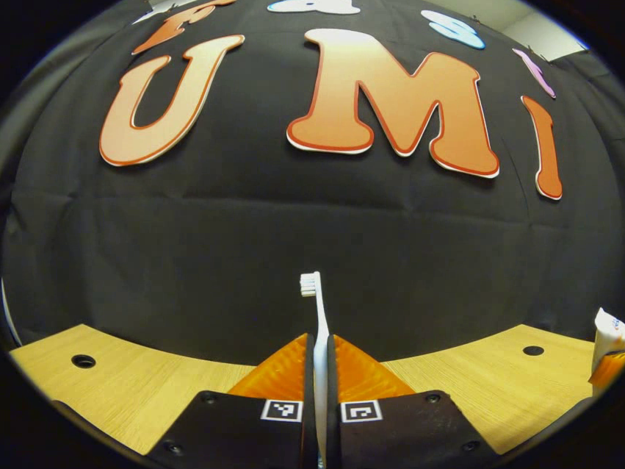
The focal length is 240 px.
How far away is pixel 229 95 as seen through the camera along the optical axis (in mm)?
294

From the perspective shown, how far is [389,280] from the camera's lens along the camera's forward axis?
1.122 ft

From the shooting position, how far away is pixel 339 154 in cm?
31.5

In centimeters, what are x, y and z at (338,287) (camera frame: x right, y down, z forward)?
(3.9, 8.8, 33.7)

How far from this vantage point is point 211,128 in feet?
0.986

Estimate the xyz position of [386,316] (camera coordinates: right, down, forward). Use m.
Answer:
(0.120, 0.151, 0.347)

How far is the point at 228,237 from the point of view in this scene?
320 mm

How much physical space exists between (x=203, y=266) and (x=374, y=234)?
25.9 cm

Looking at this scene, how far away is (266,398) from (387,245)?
0.990 ft

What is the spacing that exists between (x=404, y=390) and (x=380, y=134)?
0.352m

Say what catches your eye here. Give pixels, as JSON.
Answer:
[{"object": "white toothbrush", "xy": [319, 330]}, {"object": "toothpaste tube", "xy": [609, 334]}]

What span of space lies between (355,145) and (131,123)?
40.6cm

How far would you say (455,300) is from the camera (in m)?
0.350

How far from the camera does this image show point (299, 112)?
304 millimetres

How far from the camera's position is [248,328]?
33.2 centimetres
